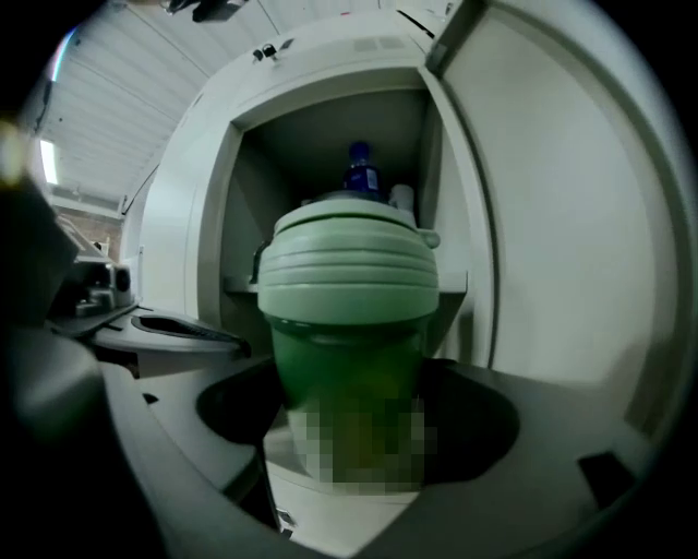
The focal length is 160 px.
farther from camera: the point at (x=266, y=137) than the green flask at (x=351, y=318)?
yes
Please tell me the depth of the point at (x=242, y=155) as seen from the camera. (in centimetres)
19.8 centimetres
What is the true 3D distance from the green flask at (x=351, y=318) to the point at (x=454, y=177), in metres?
0.177 metres
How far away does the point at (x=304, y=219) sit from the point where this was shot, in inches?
2.7 inches
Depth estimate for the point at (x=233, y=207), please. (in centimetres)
20.3 centimetres
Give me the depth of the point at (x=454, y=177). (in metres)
0.137 metres
